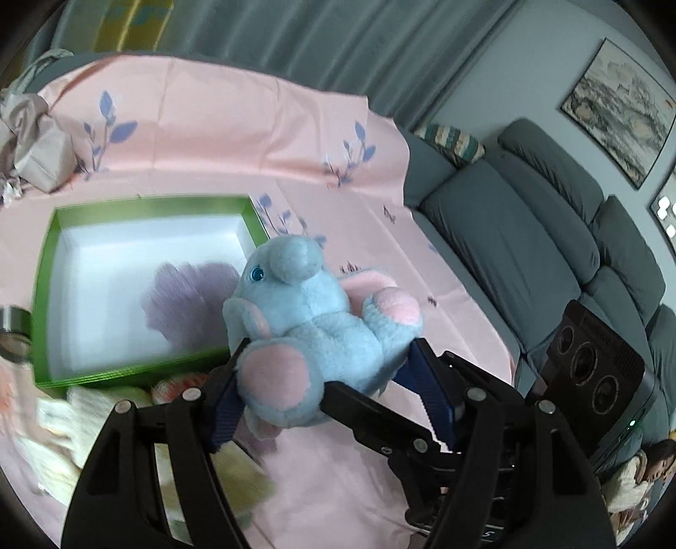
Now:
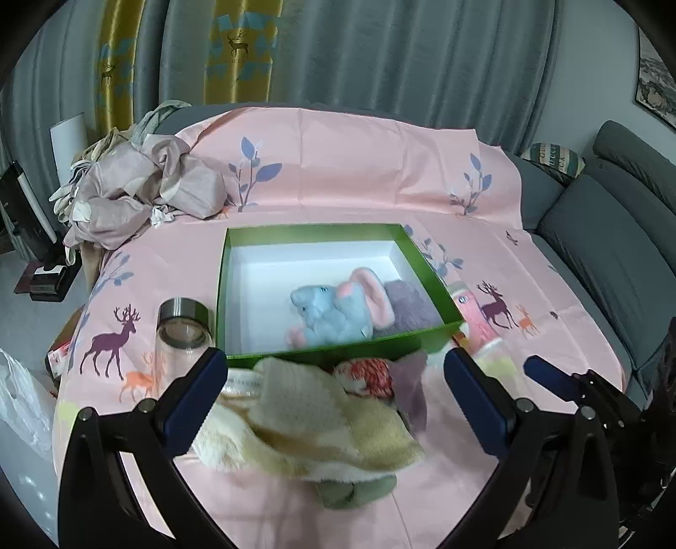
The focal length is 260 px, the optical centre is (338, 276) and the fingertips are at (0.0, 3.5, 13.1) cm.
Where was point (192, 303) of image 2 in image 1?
[19, 313]
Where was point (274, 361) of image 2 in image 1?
[80, 390]
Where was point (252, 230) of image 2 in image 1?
[83, 208]
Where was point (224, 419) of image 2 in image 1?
[53, 461]
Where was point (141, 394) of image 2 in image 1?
out of view
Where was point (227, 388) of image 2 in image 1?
[47, 423]
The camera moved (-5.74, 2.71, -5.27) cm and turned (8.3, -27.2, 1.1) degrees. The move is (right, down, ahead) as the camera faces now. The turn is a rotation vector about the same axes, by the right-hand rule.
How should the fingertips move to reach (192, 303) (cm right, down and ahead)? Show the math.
Same point in image 1: (19, 313)
Lens distortion: too large to triangulate
Depth ≈ 24.8 cm
Right of the camera ≈ -15.8 cm
Down from the camera ≈ 3.0 cm
From the fingertips = (right, down, depth) − fingertips = (-15.8, 3.0, 24.8) − (0.0, 3.5, 13.1) = (-15.8, -0.5, 11.7) cm
If I closed now, would that point be between the fingertips? no
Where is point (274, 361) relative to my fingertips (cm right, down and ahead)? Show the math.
Same point in image 1: (80, 390)
Lens distortion: too large to triangulate
Depth ≈ 18.8 cm
Right of the camera ≈ -4.9 cm
Down from the camera ≈ 6.5 cm
From the fingertips = (right, down, depth) − fingertips = (-4.9, 6.5, 18.8) − (0.0, 3.5, 13.1) = (-4.9, 3.0, 5.7) cm
If I closed now, would that point be between the fingertips? no
